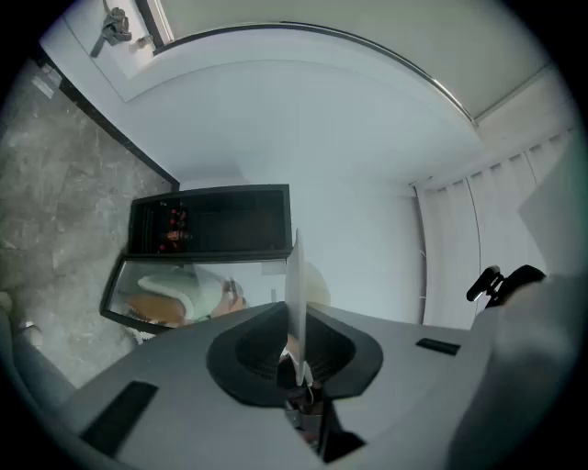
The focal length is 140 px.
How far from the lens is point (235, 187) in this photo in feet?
2.114

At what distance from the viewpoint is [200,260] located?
21.36 inches

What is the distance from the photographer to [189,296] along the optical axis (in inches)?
19.91

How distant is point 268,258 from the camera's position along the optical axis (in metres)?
0.587
